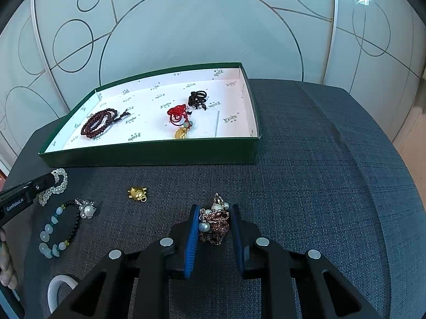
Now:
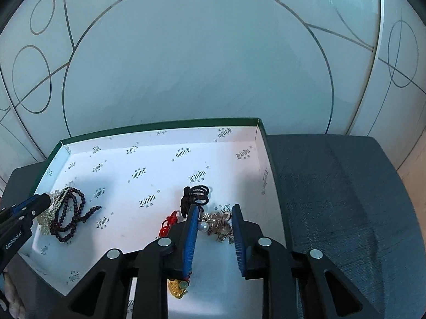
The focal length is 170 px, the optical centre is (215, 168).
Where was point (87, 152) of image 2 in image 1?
[117, 95]
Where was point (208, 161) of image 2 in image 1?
[207, 87]
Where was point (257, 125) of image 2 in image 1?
[239, 68]
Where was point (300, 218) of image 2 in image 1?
[268, 110]
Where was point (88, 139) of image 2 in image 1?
[119, 84]
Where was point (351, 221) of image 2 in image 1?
[312, 118]
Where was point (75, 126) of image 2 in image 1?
[107, 80]
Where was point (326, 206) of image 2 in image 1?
[290, 108]
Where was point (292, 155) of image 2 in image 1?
[266, 87]
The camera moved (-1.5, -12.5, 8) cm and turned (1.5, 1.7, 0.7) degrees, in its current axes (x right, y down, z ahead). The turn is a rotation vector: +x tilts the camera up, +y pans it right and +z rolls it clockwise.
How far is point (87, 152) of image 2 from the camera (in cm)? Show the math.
Match in image 1: (117, 95)
Lens distortion: too large to triangulate
Estimated depth ≈ 22.2 cm
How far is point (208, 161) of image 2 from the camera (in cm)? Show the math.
Match in image 1: (207, 87)
Lens distortion: too large to triangulate
Estimated depth ≈ 19.4 cm
